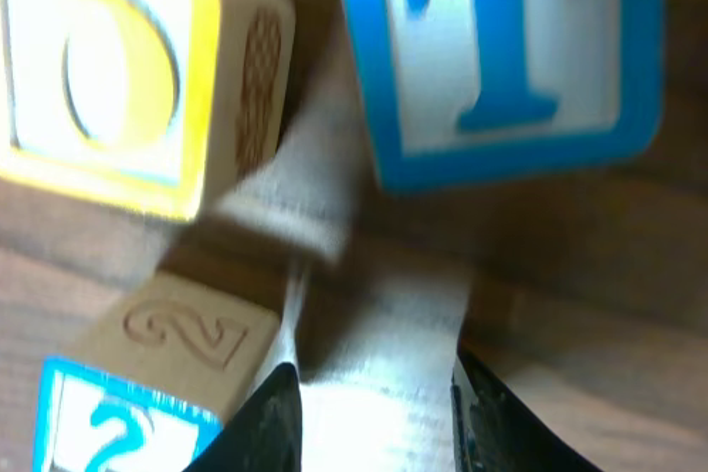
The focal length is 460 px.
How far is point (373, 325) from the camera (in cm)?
9.5
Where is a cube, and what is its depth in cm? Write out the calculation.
Position in the image: (510, 63)
Edge pixels: (361, 83), (660, 83)
Span in the image = 660 − 361 = 299 px
Real span ≈ 3.0 cm
Distance = focal length × real span / span in the image = 460 × 3.0 / 299 = 4.6 cm
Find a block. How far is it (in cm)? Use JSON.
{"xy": [129, 63], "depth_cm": 5.2}
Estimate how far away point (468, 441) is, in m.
0.085
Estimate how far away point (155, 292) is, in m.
0.094
